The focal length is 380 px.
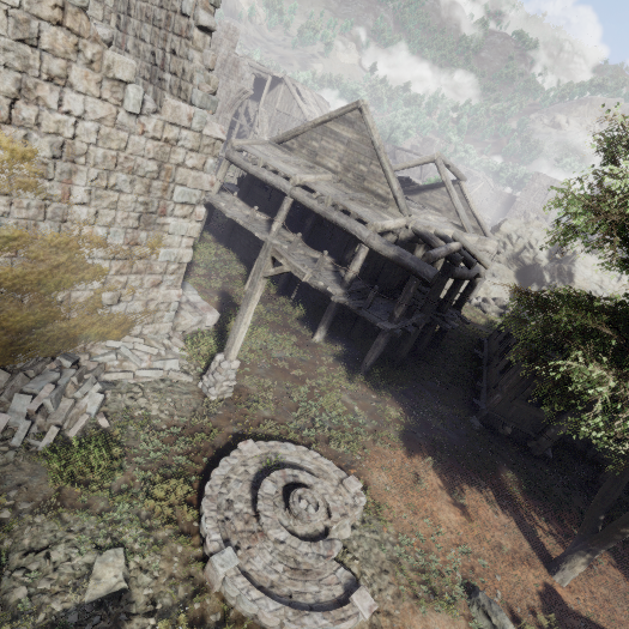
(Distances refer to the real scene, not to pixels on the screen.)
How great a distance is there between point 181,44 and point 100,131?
12.4ft

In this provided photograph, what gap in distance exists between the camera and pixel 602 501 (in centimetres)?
951

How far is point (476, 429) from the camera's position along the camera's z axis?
1462 cm

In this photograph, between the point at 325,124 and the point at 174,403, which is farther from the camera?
the point at 325,124

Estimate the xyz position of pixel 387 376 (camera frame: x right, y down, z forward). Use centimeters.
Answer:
(284, 249, 1516)

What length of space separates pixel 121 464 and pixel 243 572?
3455 millimetres

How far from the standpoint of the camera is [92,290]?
30.0 ft

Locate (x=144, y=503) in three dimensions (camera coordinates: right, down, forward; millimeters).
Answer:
(-3341, 3716, 7127)

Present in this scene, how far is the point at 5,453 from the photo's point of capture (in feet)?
23.4

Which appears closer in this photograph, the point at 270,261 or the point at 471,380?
the point at 270,261

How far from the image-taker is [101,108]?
287 inches

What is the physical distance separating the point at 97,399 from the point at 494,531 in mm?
10892

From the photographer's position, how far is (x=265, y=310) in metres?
16.7

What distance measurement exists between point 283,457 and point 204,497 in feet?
8.02

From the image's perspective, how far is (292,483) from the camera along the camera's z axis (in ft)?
27.5

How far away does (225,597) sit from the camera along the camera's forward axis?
252 inches

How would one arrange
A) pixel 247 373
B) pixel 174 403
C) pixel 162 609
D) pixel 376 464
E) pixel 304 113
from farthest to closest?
pixel 304 113 → pixel 247 373 → pixel 376 464 → pixel 174 403 → pixel 162 609

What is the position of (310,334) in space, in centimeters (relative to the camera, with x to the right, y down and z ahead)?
(-19, 90, 1632)

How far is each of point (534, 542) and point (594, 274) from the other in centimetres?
2663

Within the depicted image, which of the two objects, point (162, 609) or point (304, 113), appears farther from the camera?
point (304, 113)

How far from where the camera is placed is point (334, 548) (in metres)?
7.34

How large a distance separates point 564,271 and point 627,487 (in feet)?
65.6

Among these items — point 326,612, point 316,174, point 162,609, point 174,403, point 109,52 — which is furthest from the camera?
point 316,174
